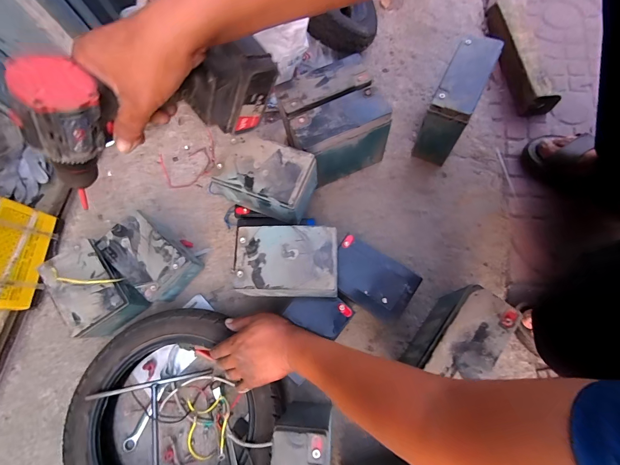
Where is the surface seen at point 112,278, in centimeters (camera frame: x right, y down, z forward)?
(-34.9, 8.1, 53.8)

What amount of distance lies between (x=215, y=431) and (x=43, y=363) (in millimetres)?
363

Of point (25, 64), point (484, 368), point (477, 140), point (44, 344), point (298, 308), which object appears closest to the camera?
point (25, 64)

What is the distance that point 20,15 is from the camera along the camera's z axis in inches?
18.30

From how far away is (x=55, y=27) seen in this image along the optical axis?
48.2 cm

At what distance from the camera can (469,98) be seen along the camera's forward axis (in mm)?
531

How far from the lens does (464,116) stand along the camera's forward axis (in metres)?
0.528

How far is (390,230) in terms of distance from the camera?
64.6 cm

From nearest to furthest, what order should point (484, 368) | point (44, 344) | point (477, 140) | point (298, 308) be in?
1. point (484, 368)
2. point (298, 308)
3. point (44, 344)
4. point (477, 140)

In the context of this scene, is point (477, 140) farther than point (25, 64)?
Yes

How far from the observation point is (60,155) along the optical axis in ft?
0.915

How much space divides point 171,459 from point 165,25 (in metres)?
0.648

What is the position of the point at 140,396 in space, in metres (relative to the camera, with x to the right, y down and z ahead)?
(-0.318, 0.308, 0.570)

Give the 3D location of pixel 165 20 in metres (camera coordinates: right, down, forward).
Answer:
(-0.114, -0.169, 0.241)

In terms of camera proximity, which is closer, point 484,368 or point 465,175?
point 484,368

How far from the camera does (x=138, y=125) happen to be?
0.293 m

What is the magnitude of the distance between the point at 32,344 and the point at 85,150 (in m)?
0.540

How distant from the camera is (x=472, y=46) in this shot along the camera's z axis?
1.842 feet

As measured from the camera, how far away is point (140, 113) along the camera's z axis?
11.09 inches

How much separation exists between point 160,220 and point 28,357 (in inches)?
13.98

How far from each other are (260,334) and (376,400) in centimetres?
22.4

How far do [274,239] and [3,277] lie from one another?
50.3 cm

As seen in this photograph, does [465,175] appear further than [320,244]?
Yes
